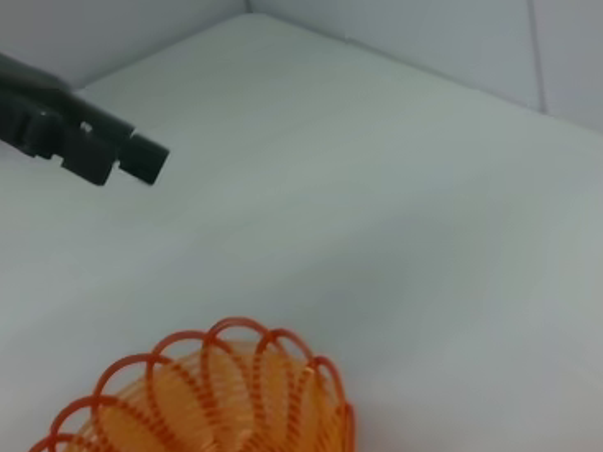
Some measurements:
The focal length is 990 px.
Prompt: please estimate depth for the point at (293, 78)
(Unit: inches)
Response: Around 30.4 inches.

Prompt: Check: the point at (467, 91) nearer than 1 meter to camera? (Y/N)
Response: Y

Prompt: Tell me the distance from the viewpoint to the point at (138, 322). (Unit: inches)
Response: 21.8 inches.

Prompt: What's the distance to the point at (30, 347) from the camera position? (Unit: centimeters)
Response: The camera is 56.0 centimeters from the point at (30, 347).

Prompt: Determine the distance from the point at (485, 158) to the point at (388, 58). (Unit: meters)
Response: Around 0.183 meters, point to point.

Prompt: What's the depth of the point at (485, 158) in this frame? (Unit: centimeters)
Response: Somewhere near 60.0 centimeters.

